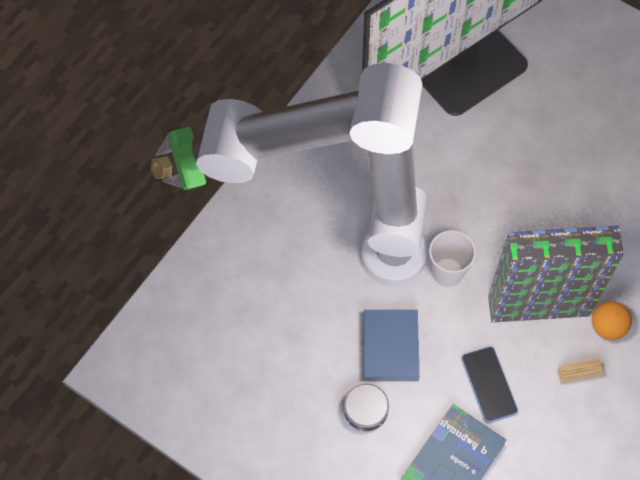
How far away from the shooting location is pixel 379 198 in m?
2.065

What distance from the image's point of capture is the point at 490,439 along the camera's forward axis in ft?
7.114

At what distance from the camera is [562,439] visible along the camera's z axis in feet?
7.206

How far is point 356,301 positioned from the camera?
231.6cm

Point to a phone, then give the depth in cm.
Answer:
(489,384), 223.4 cm

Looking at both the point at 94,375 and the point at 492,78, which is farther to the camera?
the point at 492,78

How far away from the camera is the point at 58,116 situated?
3.528 metres

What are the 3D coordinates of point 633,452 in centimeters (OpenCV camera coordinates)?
(58.2, 39.5, 218.5)

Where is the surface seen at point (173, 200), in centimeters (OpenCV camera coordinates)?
(-42.4, -11.4, 340.7)

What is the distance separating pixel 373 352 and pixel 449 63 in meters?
0.684

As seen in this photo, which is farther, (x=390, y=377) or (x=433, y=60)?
(x=433, y=60)

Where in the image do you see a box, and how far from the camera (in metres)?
(391, 345), 2.246 metres

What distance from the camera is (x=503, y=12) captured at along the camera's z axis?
95.45 inches

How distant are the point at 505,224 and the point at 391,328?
0.335 metres

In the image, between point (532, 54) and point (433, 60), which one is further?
point (532, 54)

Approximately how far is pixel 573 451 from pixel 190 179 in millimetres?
867

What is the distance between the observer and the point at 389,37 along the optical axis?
2.184 meters

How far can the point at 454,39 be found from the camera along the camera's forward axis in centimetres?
237.4

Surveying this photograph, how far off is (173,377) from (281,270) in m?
0.301
